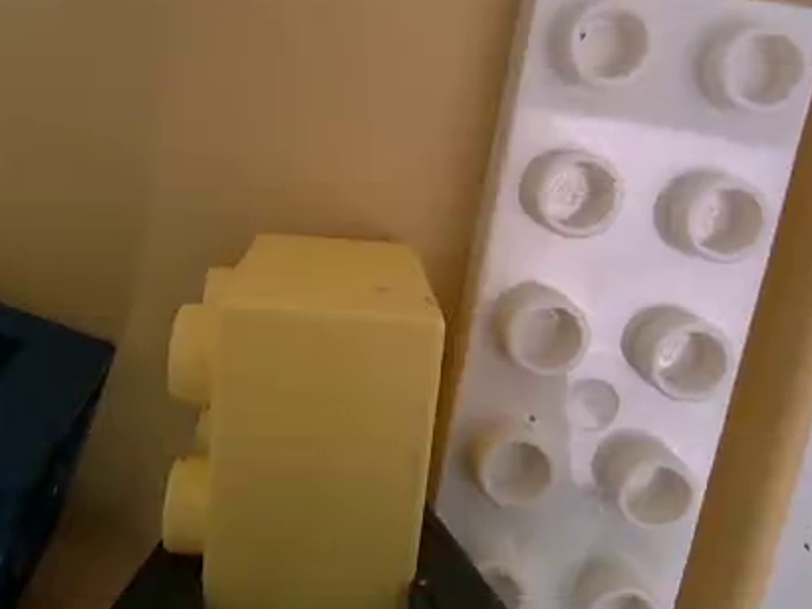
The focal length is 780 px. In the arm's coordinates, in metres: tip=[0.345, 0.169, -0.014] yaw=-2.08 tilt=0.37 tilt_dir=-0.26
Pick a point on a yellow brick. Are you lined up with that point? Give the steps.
Yellow brick: at (322, 465)
Where the gripper would land: (302, 534)
Offset right in the picture: about 0.004 m
Offset up in the picture: about 0.017 m
Picture right, in the arm's axes = (cos(yaw), sin(yaw)) = (cos(-2.08), sin(-2.08)) = (-0.487, -0.873)
Picture up, in the arm's axes = (-sin(yaw), cos(yaw)) = (0.873, -0.487)
Move = offset right * picture right + offset up * picture up = 0.004 * (-0.487, -0.873) + 0.017 * (0.873, -0.487) = (0.013, -0.012) m
Target = tip + move = (0.345, 0.169) + (0.013, -0.012) = (0.358, 0.157) m
Distance to move = sqrt(0.013^2 + (-0.012)^2) = 0.018 m
Lined up (within 0.02 m)? 0.018 < 0.02, so yes
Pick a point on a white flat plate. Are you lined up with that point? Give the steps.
White flat plate: at (640, 306)
Where the gripper would land: (302, 534)
Offset right in the picture: about 0.040 m
Offset up in the picture: about 0.028 m
Picture right, in the arm's axes = (cos(yaw), sin(yaw)) = (cos(-2.08), sin(-2.08)) = (-0.487, -0.873)
Picture up, in the arm's axes = (-sin(yaw), cos(yaw)) = (0.873, -0.487)
Move = offset right * picture right + offset up * picture up = 0.040 * (-0.487, -0.873) + 0.028 * (0.873, -0.487) = (0.005, -0.049) m
Target = tip + move = (0.345, 0.169) + (0.005, -0.049) = (0.350, 0.120) m
Distance to move = sqrt(0.005^2 + (-0.049)^2) = 0.049 m
Lined up (within 0.02 m)? 0.049 >= 0.02, so no
